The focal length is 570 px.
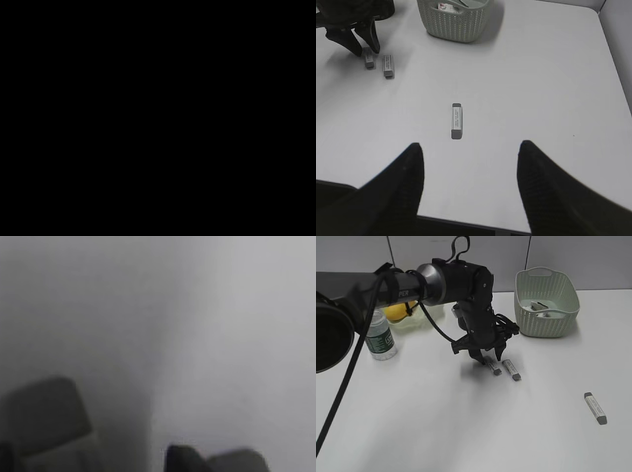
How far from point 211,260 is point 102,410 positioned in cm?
3.9

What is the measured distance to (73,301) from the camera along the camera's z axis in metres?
0.114

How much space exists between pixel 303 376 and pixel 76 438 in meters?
0.057

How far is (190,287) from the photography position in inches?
4.83

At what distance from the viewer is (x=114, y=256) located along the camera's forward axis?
11.5cm

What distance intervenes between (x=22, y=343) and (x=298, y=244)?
0.063 m

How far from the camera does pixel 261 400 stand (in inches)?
5.41

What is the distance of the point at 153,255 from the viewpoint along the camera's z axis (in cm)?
11.8

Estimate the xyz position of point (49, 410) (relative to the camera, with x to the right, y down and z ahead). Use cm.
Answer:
(-2.2, 1.2, 11.5)

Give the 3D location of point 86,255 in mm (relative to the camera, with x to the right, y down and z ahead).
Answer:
(-14, -20, 113)

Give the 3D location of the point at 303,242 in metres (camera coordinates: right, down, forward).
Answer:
(0.031, -0.024, 0.129)

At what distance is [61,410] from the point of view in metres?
0.116

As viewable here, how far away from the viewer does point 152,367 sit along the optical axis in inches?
4.92

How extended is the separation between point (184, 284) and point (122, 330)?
1.6 cm

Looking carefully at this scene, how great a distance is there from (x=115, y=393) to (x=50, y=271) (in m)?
0.031

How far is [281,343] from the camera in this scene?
0.441 feet

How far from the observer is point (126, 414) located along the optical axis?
0.126m

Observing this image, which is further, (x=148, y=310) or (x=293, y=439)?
(x=293, y=439)
